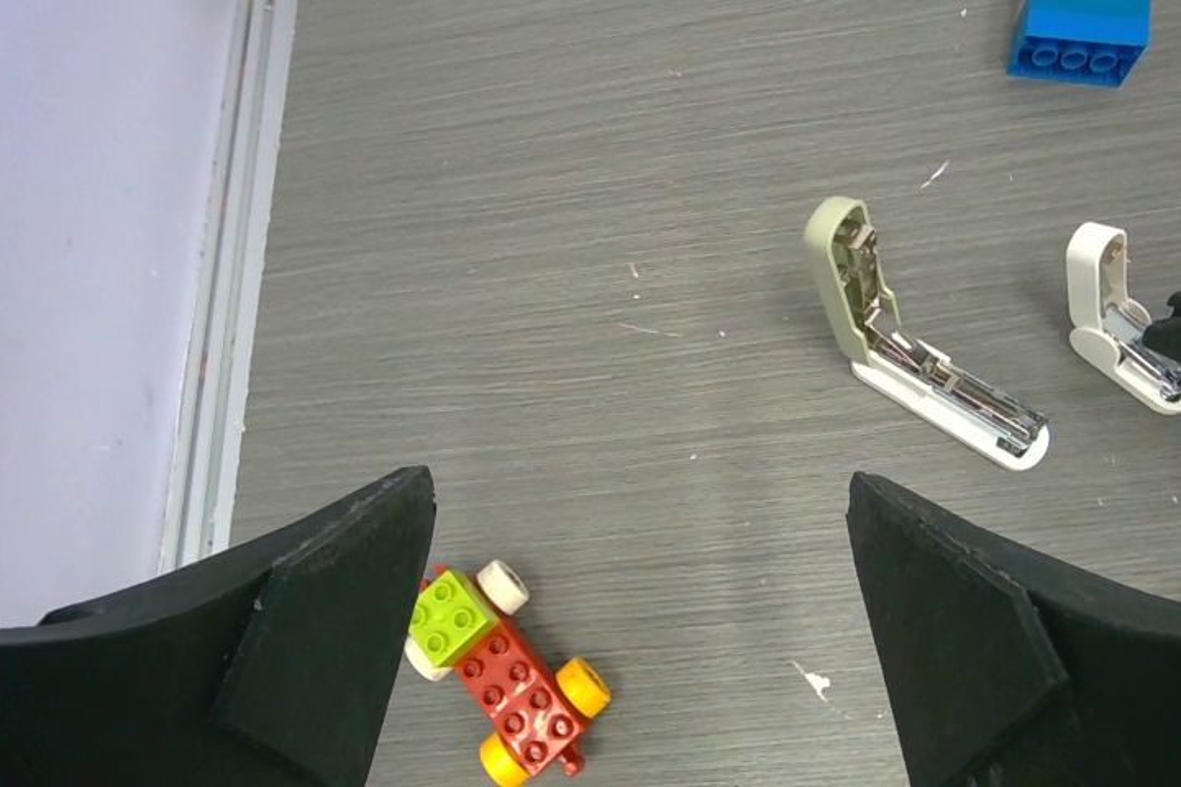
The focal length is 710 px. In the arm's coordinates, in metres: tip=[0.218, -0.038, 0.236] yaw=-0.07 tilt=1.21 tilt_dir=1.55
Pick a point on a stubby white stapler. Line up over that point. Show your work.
Stubby white stapler: at (899, 364)
Going straight down, the gripper lands at: (701, 577)
Offset right in the picture ~ 0.103 m
Offset up in the picture ~ 0.098 m
Picture right, in the arm's axes = (cos(yaw), sin(yaw)) = (cos(-0.07), sin(-0.07)) = (0.998, -0.070)
Picture up, in the arm's axes = (-sin(yaw), cos(yaw)) = (0.070, 0.998)
Move = offset right * picture right + offset up * picture up = 0.103 * (0.998, -0.070) + 0.098 * (0.070, 0.998) = (0.110, 0.091) m
New position = tip + move = (0.218, -0.038) + (0.110, 0.091) = (0.328, 0.053) m
Distance to move = sqrt(0.110**2 + 0.091**2) = 0.143 m
Lined up before the move (within 0.02 m)? 0.143 >= 0.02, so no
